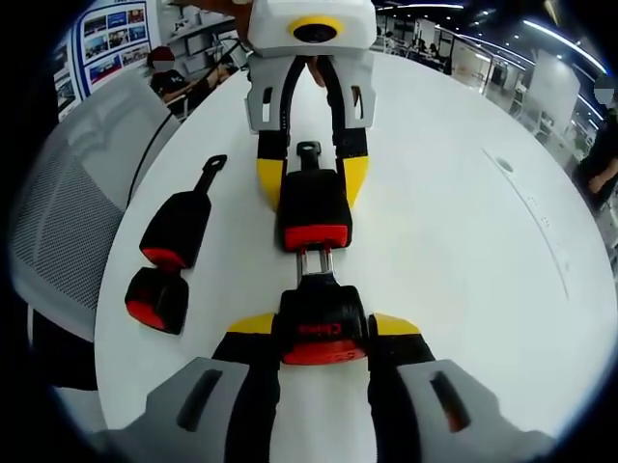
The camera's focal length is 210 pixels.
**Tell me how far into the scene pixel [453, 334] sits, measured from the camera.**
11.4cm

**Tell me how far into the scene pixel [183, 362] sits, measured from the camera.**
10.4cm

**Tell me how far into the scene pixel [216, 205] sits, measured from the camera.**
19.1cm

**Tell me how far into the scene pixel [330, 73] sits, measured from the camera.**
12.2cm

